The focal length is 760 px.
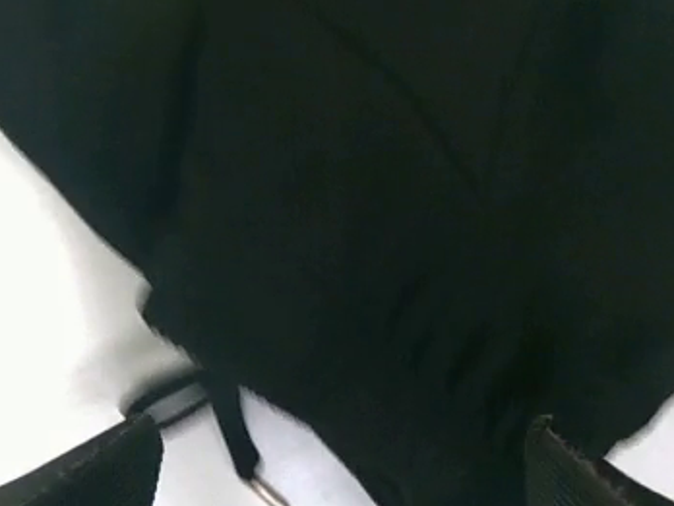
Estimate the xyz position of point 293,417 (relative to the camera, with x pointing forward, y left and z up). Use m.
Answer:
(0.278, 0.016, -0.061)

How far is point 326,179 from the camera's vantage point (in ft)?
0.90

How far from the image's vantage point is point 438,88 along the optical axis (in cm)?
28.0

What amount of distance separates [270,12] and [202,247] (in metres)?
0.08

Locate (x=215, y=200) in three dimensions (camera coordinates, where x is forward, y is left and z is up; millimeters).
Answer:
(265, 41, 17)

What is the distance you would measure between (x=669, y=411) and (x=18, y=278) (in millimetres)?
278

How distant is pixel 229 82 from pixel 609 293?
0.555 ft

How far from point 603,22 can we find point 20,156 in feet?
0.70

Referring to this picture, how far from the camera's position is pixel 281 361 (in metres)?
0.27

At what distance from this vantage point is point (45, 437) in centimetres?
27.0

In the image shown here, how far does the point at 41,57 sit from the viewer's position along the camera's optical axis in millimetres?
251

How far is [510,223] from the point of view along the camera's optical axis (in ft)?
0.96

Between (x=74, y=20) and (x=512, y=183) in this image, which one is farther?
(x=512, y=183)

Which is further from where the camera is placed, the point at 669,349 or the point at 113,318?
the point at 669,349

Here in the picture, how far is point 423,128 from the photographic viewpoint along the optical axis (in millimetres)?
280

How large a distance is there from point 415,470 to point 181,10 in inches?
7.26

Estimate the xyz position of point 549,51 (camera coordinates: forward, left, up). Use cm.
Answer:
(28.8, -7.9, 7.4)

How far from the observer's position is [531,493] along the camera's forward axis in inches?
5.37

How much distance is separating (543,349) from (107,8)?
0.656 ft

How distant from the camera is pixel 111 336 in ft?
0.89
